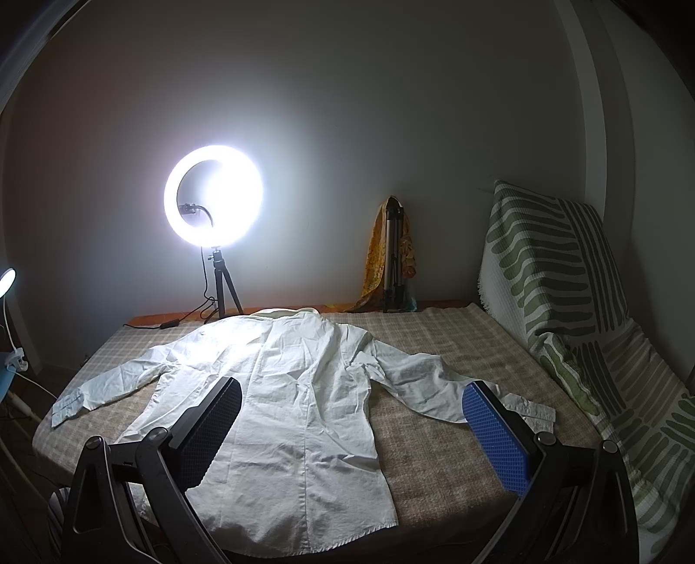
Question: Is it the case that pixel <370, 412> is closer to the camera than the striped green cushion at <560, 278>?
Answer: yep

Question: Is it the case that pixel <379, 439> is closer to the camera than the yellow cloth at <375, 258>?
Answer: yep

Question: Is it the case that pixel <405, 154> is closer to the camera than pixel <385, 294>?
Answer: yep

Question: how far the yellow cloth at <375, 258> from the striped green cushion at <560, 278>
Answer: Roughly 501 mm in a straight line.

